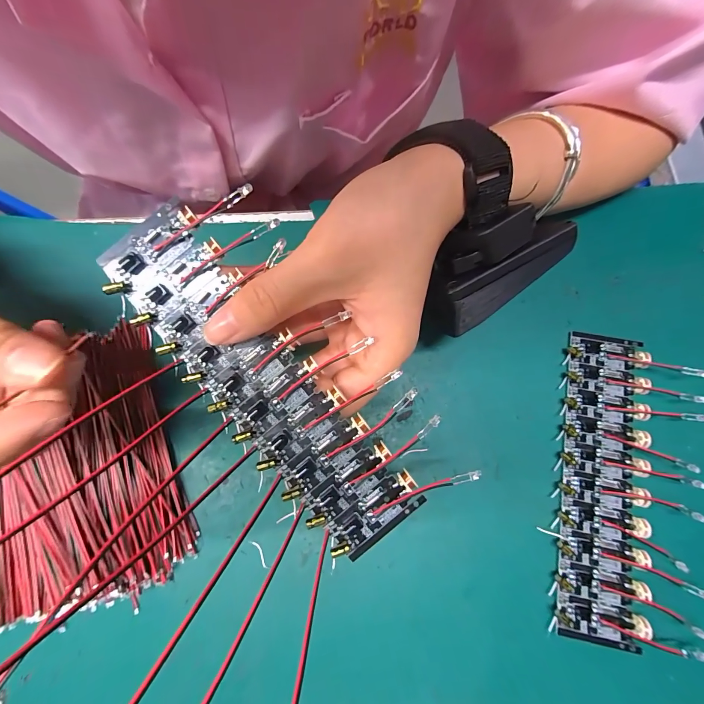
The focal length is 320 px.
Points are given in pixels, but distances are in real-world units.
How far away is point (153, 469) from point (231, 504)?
0.149ft

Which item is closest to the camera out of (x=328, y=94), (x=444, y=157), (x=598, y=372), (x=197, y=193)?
(x=444, y=157)

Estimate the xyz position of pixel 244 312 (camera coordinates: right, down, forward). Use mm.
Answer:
(-40, -15, 119)

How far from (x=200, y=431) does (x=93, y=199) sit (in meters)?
0.29

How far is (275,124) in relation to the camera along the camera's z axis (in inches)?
7.12

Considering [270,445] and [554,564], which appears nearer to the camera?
[270,445]

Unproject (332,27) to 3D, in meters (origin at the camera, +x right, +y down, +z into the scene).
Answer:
(-0.008, -0.141, 0.140)

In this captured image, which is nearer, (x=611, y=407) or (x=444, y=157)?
(x=444, y=157)

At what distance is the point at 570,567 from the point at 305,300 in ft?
0.64

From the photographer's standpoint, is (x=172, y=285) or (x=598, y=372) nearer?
(x=172, y=285)

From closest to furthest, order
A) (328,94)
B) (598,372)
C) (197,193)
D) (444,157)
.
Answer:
(444,157), (328,94), (598,372), (197,193)

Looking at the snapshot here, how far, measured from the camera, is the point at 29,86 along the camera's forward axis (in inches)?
5.93

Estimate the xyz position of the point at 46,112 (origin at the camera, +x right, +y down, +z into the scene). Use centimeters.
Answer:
(-15.2, -11.9, 16.0)

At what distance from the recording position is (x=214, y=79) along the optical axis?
17.1 cm

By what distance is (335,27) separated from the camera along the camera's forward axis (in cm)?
14.0

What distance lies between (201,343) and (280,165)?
149mm

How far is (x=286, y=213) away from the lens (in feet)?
0.72

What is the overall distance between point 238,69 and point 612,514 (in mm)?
309

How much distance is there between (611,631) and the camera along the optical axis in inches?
6.49

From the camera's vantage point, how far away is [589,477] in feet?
0.60

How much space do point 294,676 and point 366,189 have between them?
0.750 feet

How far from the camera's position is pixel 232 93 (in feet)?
0.58

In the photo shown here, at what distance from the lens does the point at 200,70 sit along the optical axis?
16.9cm
